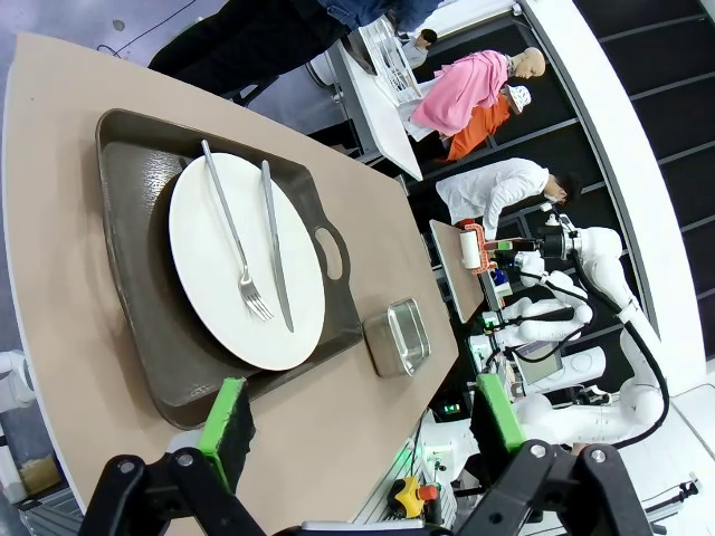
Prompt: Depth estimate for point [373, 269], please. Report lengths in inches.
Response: 32.4 in or so.

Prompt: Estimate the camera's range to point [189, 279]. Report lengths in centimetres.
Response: Around 34.5 cm.

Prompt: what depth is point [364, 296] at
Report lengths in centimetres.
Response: 73.3 cm, roughly.

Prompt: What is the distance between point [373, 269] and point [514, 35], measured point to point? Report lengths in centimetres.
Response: approx 507.9 cm

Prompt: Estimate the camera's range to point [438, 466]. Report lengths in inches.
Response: 42.1 in from the camera.

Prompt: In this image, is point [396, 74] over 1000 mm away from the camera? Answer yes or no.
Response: yes

